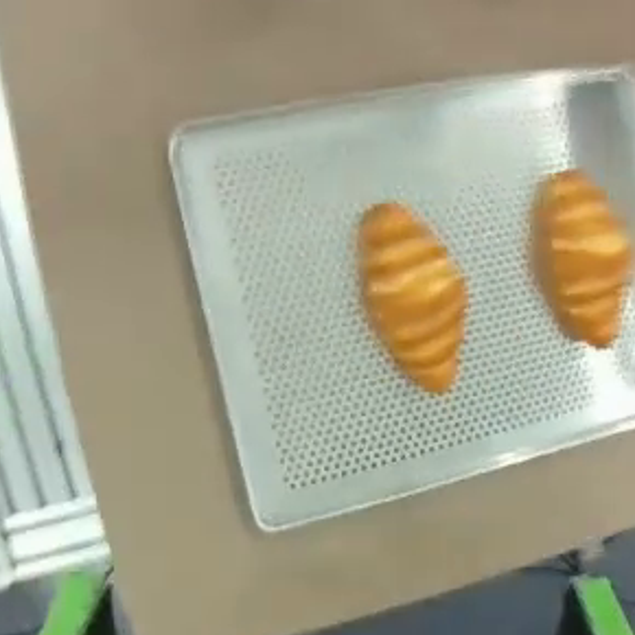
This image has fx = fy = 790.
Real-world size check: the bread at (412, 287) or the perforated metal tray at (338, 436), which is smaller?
The bread
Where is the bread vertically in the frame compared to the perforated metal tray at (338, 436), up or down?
Up
